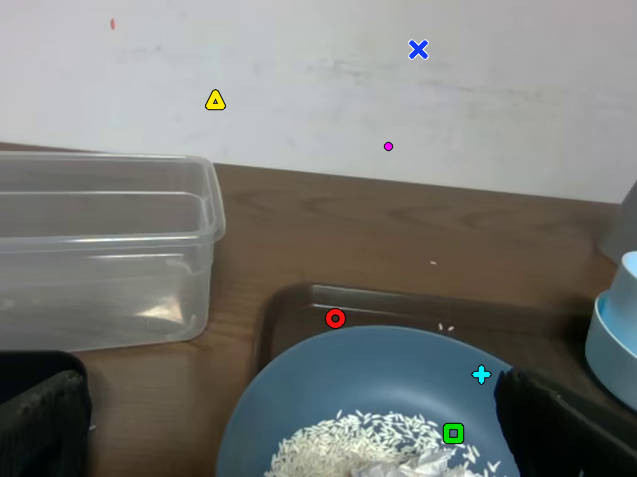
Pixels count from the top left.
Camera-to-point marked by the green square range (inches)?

11.2 inches

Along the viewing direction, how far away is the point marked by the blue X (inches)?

21.2 inches

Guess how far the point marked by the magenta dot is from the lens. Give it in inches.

23.7 inches

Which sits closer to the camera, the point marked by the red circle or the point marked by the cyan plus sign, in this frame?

the point marked by the cyan plus sign

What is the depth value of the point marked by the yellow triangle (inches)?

21.8 inches

